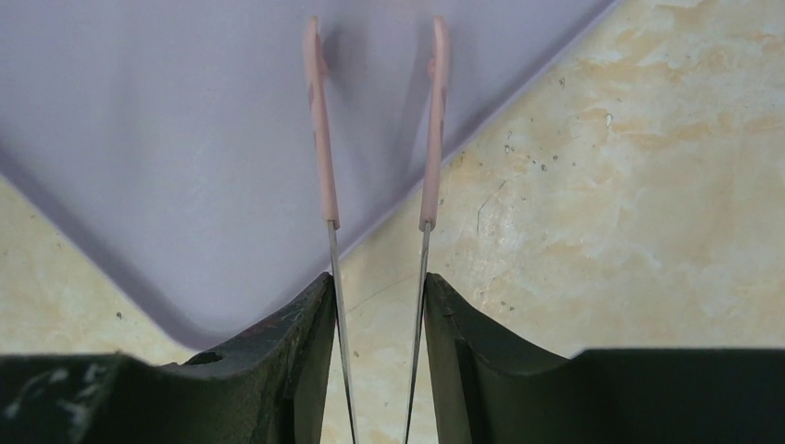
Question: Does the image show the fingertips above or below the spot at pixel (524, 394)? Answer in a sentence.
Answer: The fingertips appear above the spot at pixel (524, 394) in the image.

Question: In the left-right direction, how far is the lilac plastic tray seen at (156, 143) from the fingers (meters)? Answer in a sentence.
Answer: To be in line with the lilac plastic tray seen at (156, 143), the fingertips should slide 0.12 meters left.

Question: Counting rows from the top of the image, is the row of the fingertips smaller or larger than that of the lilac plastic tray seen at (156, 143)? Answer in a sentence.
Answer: The row number is larger for the fingertips.

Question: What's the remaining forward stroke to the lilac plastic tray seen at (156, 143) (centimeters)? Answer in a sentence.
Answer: Only counting the approach direction, the lilac plastic tray seen at (156, 143) is forward of the fingertip plane by 8 centimeters.

